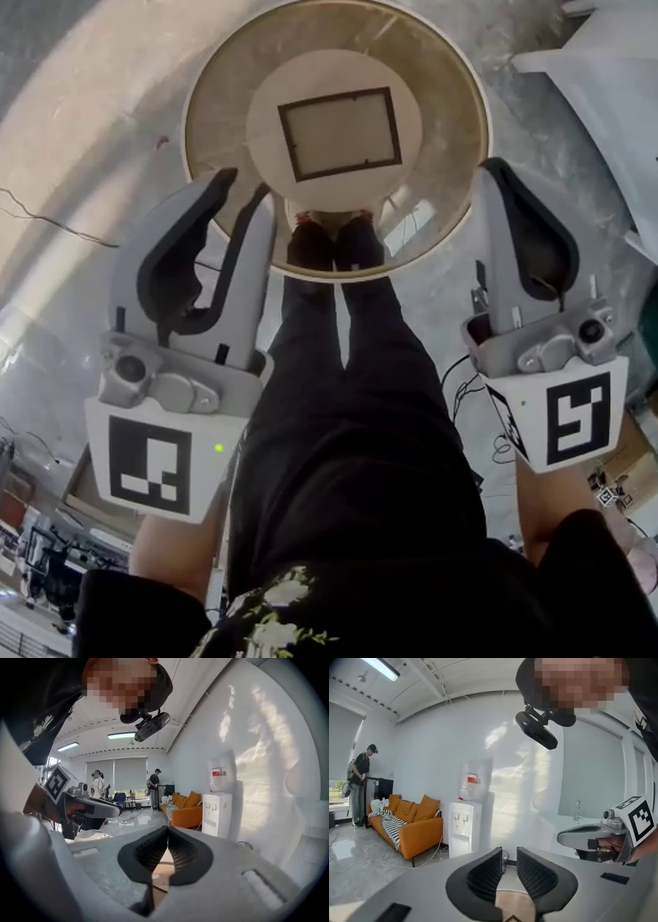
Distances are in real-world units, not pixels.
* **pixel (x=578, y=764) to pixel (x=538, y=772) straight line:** 71.5 cm
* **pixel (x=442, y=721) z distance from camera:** 166.5 cm
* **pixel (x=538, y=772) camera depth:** 118.5 cm
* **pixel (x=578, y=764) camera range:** 115.6 cm
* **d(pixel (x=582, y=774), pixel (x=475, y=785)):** 155.3 cm
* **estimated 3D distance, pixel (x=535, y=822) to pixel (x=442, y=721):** 241.7 cm
